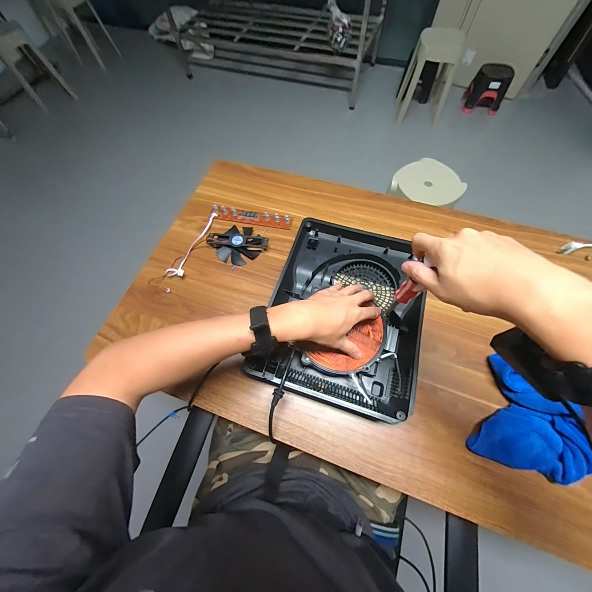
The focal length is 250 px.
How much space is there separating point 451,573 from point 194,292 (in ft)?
2.23

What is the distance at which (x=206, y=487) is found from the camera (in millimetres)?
555

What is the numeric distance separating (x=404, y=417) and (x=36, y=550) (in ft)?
1.34

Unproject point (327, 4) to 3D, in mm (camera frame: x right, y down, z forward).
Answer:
(217, -1993, 1737)

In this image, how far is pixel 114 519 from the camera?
0.24 m

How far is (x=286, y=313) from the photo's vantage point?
1.129ft

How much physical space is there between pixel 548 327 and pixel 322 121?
2.52 metres

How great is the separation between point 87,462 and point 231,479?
1.289 ft

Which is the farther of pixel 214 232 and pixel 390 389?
pixel 214 232

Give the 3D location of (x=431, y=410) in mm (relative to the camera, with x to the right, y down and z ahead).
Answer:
(231, 196, 434)

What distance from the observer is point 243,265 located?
1.867ft

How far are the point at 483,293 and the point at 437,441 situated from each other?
0.31m

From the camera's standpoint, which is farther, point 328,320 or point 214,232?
point 214,232

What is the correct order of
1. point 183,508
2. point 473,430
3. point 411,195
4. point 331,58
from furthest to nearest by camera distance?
point 331,58 > point 411,195 > point 183,508 > point 473,430

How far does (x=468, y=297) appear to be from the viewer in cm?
23.8

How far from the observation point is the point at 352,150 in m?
2.16

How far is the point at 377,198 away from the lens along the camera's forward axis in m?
0.64

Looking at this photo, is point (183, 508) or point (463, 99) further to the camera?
point (463, 99)

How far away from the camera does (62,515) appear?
210 mm

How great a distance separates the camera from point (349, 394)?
1.444 feet

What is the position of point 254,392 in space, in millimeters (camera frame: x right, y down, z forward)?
(-74, 175, 460)

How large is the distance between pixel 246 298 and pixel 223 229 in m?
0.19

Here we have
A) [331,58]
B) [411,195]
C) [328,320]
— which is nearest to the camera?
[328,320]
